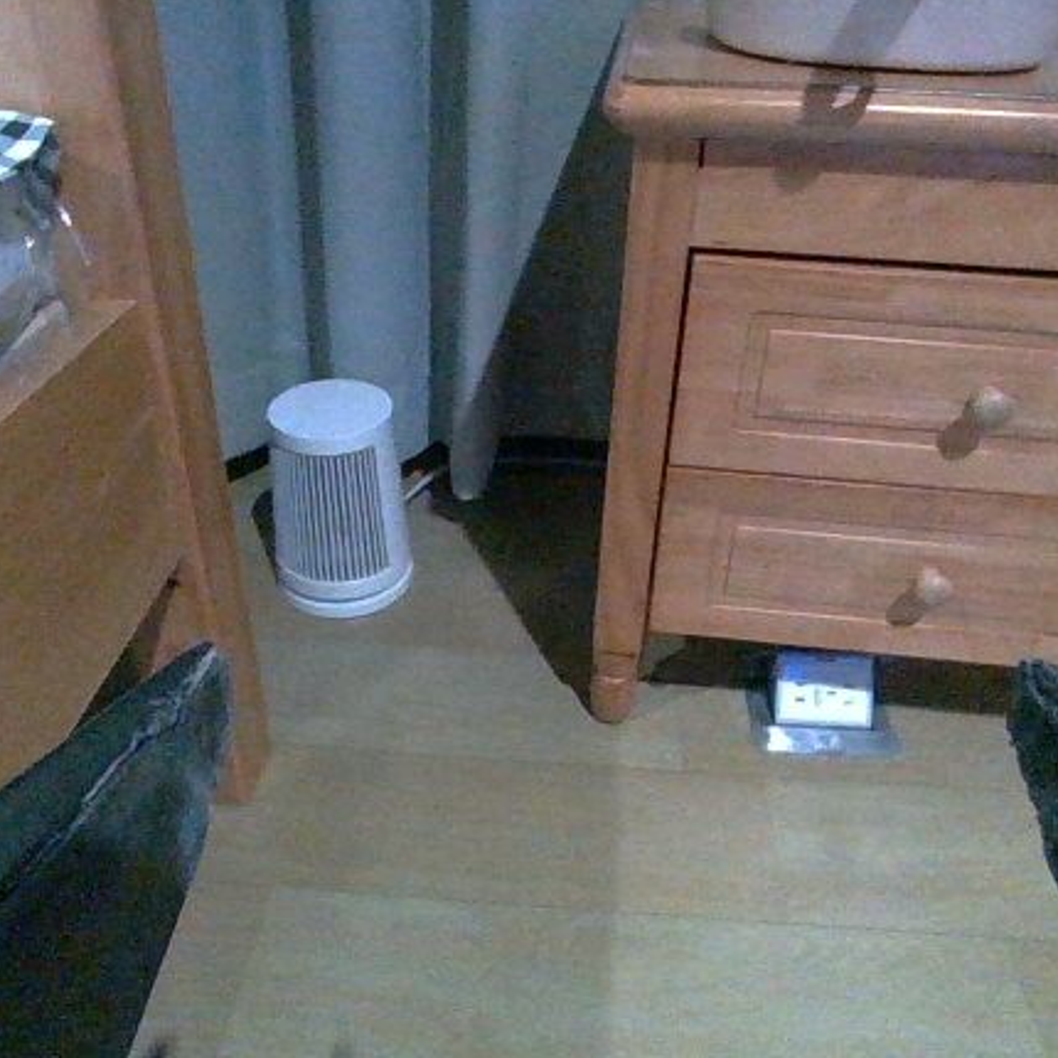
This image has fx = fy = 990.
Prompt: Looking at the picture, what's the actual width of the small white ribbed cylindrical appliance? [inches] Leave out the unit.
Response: 4.7

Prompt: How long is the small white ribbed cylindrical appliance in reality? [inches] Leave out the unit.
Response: 8.9

